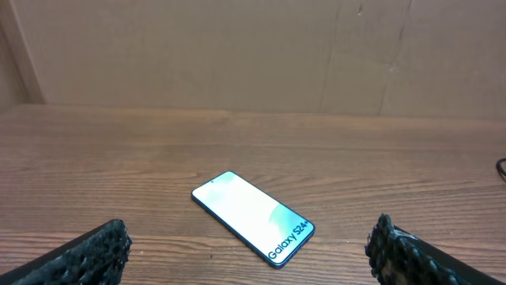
### Please estimate the fingertips' distance from the phone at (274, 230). (in cm)
21.4

